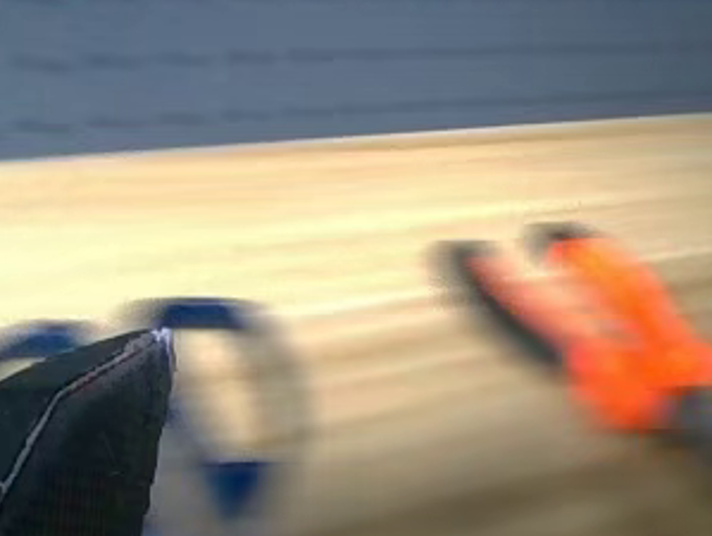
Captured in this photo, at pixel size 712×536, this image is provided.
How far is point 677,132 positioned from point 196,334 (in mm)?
263

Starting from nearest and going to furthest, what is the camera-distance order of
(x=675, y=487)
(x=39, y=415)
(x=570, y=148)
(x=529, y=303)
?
(x=39, y=415) < (x=675, y=487) < (x=529, y=303) < (x=570, y=148)

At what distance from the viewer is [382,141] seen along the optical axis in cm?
39.6

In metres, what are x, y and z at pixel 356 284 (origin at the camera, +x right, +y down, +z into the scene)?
(0.000, 0.006, 0.326)

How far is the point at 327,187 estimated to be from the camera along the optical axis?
1.201ft

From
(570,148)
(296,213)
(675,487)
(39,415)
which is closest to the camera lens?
(39,415)

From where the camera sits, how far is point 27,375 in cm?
8.6

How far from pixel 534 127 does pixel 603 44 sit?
47mm

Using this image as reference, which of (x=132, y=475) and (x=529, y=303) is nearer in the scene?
(x=132, y=475)

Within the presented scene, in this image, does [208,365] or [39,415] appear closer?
[39,415]

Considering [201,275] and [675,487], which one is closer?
[675,487]

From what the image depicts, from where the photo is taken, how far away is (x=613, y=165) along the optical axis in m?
0.407

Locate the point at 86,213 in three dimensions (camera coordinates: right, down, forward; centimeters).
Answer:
(-9.4, -1.9, 33.4)

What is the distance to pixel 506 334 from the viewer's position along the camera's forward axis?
31.0 cm

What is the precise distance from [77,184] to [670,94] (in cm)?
27.3

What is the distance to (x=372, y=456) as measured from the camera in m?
0.269

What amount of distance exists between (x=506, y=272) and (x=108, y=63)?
16.0 centimetres

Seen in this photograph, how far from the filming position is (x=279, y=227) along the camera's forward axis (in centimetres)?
34.4

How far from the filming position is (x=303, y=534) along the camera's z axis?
0.804ft

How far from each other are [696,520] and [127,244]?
8.01 inches

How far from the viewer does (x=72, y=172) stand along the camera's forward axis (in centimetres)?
35.1

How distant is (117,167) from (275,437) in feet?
0.458

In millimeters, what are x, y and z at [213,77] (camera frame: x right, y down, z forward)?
(-53, -71, 354)
